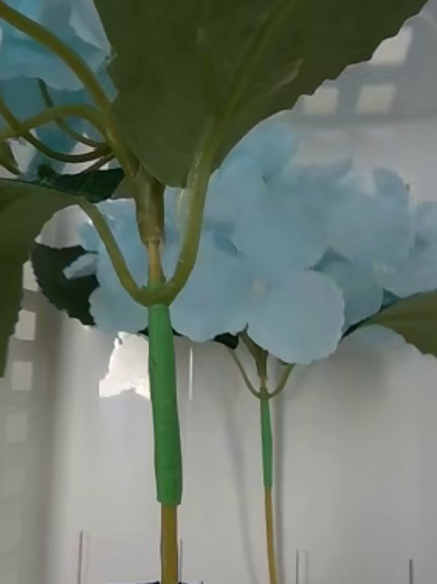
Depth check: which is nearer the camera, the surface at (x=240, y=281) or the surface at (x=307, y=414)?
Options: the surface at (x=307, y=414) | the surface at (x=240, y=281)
the surface at (x=240, y=281)
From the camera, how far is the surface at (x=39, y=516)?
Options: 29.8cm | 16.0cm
29.8cm
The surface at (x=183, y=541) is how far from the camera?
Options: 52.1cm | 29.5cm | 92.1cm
29.5cm
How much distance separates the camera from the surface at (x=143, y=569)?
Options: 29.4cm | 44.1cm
29.4cm
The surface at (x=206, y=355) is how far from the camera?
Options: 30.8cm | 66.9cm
30.8cm
